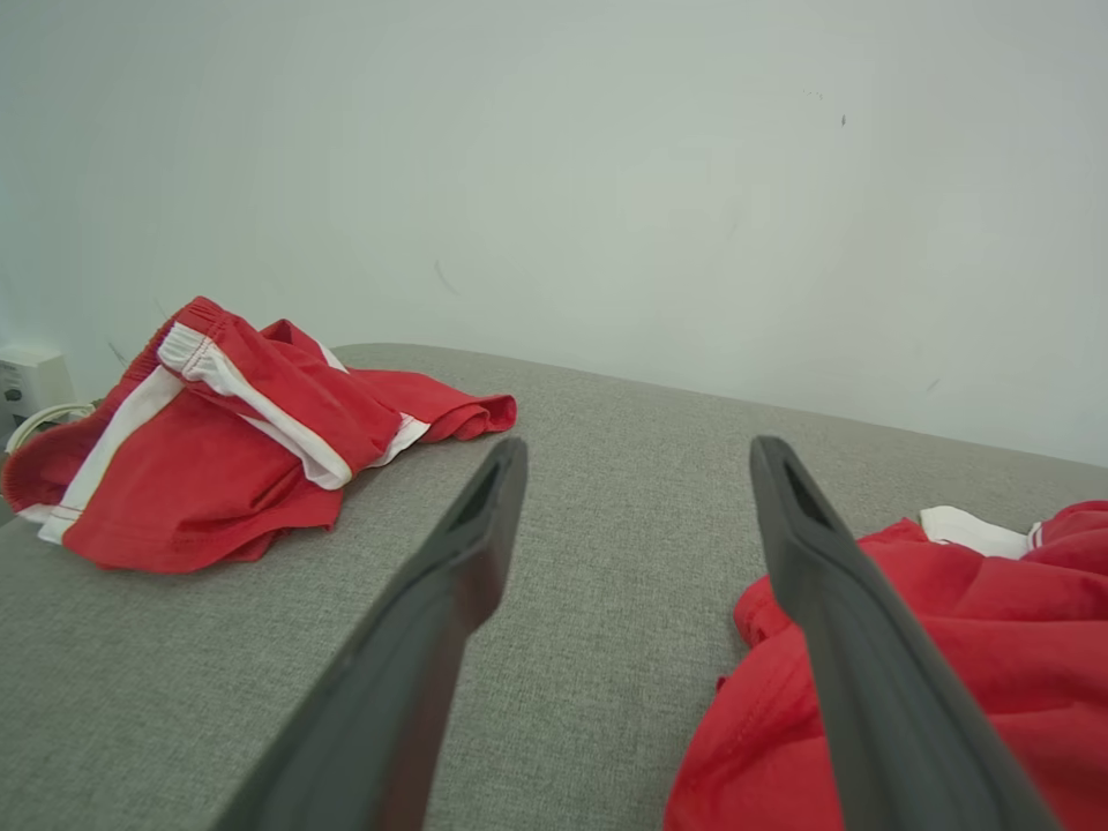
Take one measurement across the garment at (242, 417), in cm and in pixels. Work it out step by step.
Physical size ~ 10.6 cm
Opposite edges: (182, 309), (302, 526)
Size in pixels = sqrt((302 - 182)**2 + (526 - 309)**2) = 248 px
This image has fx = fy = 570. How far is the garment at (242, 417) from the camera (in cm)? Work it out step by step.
Distance from the camera = focal length * physical size / size in pixels = 570 * 10.6 / 248 = 24.4 cm
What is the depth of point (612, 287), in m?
0.592
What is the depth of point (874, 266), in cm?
56.3
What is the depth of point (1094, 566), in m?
0.208
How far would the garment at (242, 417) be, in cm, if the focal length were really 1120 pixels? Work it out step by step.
Distance from the camera = focal length * physical size / size in pixels = 1120 * 10.6 / 248 = 47.9 cm
